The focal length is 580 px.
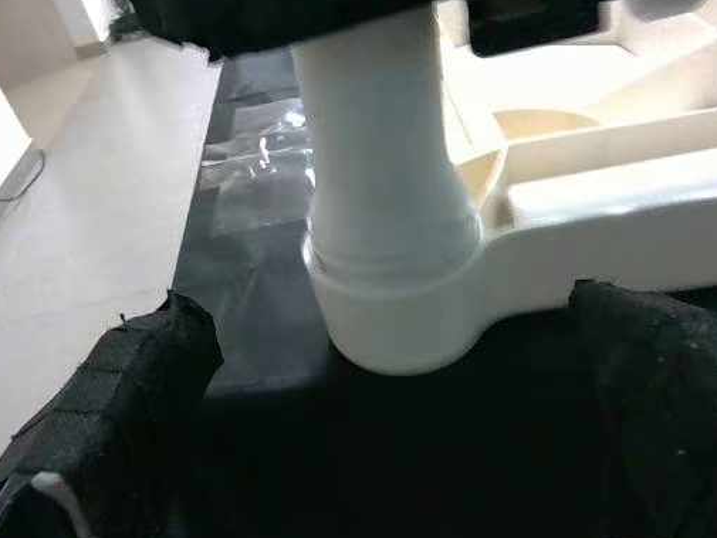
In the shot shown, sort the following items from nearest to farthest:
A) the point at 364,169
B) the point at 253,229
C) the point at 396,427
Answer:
the point at 364,169
the point at 396,427
the point at 253,229

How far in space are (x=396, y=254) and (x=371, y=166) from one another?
0.091 ft

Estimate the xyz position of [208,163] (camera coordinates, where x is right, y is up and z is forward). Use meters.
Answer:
(-0.088, 0.061, 0.341)

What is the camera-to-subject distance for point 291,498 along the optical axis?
0.208 metres

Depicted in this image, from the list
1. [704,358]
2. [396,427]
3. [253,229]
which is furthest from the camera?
[253,229]

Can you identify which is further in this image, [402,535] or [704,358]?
[402,535]

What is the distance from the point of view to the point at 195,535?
21.1 centimetres

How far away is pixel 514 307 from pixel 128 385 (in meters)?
0.150

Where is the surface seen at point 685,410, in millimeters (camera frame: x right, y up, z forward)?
(40, -18, 71)

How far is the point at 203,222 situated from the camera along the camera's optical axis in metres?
0.289

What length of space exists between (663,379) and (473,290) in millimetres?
109

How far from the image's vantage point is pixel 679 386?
2.88 inches

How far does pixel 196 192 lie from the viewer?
1.036 ft

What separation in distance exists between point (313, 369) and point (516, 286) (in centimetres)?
7.4

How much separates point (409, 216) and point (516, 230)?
3.9cm

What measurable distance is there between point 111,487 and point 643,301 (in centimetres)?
7.6

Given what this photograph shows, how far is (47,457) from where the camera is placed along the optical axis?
0.061m

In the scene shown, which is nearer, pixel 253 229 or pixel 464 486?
pixel 464 486

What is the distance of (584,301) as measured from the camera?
0.100 meters

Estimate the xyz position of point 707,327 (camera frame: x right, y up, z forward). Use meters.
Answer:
(0.046, -0.008, 0.075)

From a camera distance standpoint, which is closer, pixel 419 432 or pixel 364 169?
pixel 364 169

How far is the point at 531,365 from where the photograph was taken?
190mm

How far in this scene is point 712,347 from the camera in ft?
0.234
